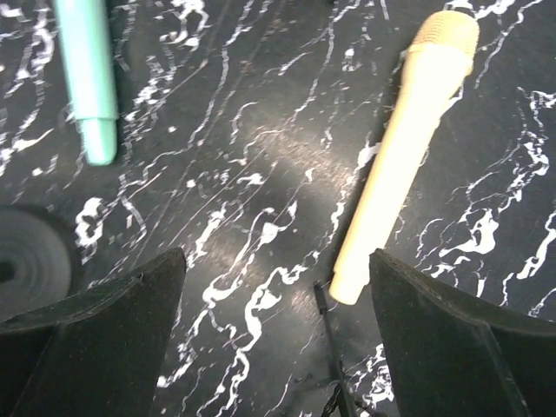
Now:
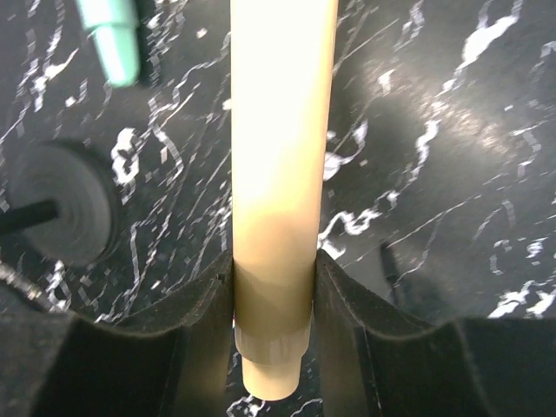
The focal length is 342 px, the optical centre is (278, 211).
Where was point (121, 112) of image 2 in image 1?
[90, 184]
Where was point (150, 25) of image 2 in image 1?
[128, 118]
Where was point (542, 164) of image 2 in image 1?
[407, 232]
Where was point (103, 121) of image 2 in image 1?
[71, 190]
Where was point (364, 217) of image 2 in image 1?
[295, 270]
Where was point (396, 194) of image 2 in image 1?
[318, 253]
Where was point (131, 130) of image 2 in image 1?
[98, 200]
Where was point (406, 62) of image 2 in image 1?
[322, 164]
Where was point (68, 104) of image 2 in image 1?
[34, 174]
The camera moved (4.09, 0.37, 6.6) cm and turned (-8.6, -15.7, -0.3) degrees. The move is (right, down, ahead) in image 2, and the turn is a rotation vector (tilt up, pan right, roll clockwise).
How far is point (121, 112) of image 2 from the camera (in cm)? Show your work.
In image 1: (90, 184)
Lens distortion: small
Corrected for the turn = (90, 184) rotated by (8.6, 15.7, 0.3) degrees = (196, 136)
Disparity in x = 196 - 121 = 75 px
Pixels from centre = 196 - 278 = -82 px
Depth = (focal length * move right - pixels from centre * move ahead) / disparity = (342 * 4.09 - (-82) * 6.6) / 75 = (1398.78 - (-541.2)) / 75 = 1939.98 / 75 = 25.9 cm
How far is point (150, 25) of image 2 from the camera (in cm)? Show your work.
In image 1: (128, 118)
Lens distortion: small
Corrected for the turn = (128, 118) rotated by (8.6, 15.7, 0.3) degrees = (226, 69)
Disparity in x = 226 - 150 = 76 px
Pixels from centre = 226 - 278 = -52 px
Depth = (focal length * move right - pixels from centre * move ahead) / disparity = (342 * 4.09 - (-52) * 6.6) / 76 = (1398.78 - (-343.2)) / 76 = 1741.98 / 76 = 22.9 cm
